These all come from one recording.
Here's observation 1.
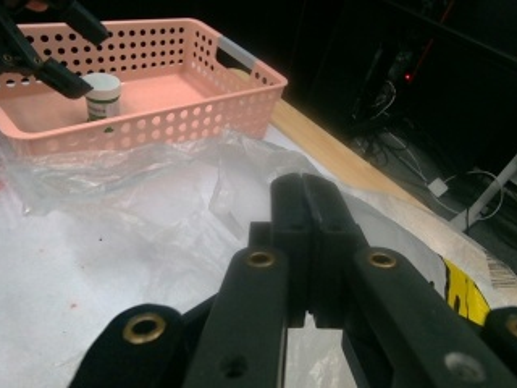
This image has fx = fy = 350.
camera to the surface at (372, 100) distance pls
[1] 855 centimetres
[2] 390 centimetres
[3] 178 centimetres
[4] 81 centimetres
3
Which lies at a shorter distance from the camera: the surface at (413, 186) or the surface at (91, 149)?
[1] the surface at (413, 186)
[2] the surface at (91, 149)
2
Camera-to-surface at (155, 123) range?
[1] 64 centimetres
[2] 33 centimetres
2
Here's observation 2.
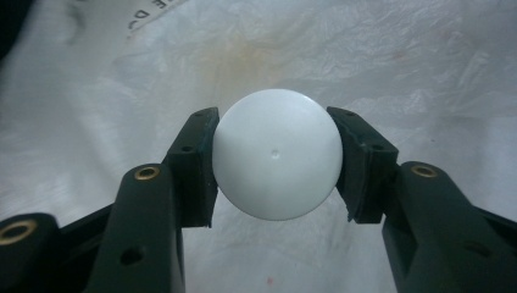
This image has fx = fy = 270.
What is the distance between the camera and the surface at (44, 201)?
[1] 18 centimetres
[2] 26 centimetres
2
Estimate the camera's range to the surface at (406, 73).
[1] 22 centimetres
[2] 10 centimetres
1
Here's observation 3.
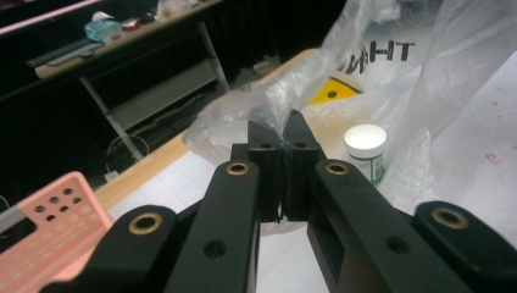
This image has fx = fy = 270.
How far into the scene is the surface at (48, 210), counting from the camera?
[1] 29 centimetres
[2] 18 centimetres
1
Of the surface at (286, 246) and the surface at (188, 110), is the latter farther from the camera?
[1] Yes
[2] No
1
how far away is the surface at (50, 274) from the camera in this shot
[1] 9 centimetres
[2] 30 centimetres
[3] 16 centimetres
2
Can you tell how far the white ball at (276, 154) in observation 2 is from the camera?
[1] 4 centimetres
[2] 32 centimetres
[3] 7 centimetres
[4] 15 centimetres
3
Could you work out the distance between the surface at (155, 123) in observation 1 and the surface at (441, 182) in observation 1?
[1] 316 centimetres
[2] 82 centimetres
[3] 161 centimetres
3
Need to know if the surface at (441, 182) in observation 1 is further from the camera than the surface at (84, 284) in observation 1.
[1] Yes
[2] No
1
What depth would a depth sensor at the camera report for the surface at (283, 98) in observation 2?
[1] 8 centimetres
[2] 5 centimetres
1
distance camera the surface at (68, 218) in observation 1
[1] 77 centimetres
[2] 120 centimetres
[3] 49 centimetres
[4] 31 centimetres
4
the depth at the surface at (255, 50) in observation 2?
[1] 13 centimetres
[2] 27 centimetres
2
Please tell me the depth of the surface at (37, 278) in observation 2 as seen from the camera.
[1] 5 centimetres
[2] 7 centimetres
1
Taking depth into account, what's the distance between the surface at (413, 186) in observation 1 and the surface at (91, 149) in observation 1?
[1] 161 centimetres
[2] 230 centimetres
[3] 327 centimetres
1
